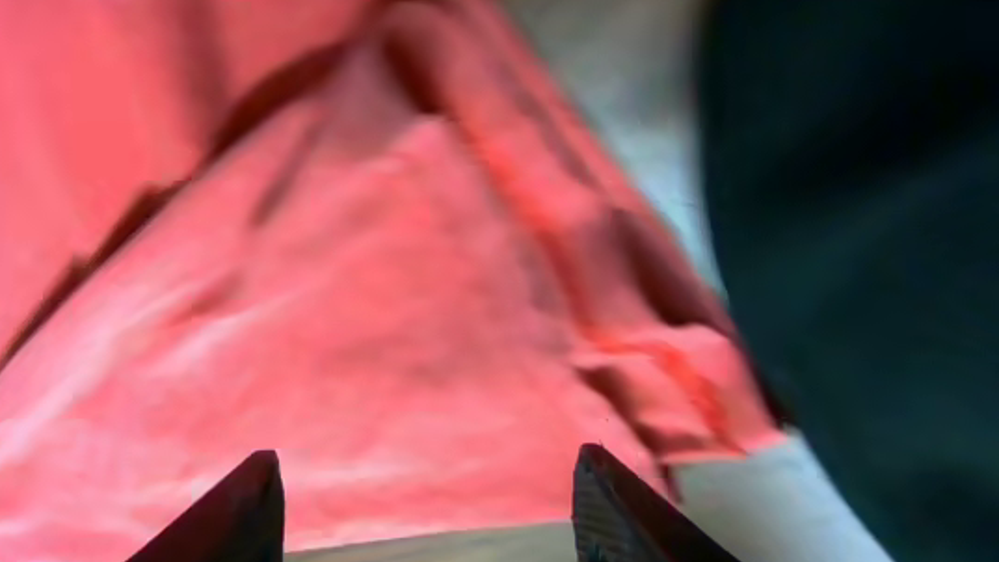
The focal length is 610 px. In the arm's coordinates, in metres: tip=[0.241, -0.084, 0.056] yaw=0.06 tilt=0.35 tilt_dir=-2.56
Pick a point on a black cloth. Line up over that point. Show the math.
Black cloth: pixel (862, 47)
Where the gripper would land: (509, 266)
Offset right in the picture ~ 0.056 m
Offset up in the picture ~ 0.058 m
Picture right, in the arm's axes = (cos(yaw), sin(yaw)) = (cos(0.06), sin(0.06)) = (0.998, 0.060)
Picture up, in the arm's axes = (-sin(yaw), cos(yaw)) = (-0.060, 0.998)
Move = offset right * picture right + offset up * picture up = 0.056 * (0.998, 0.060) + 0.058 * (-0.060, 0.998) = (0.052, 0.061) m
Goal = tip + move = (0.241, -0.084) + (0.052, 0.061) = (0.293, -0.023) m
Length of the move = sqrt(0.052**2 + 0.061**2) = 0.080 m
Lined up to begin with (within 0.02 m)? 0.080 >= 0.02, so no
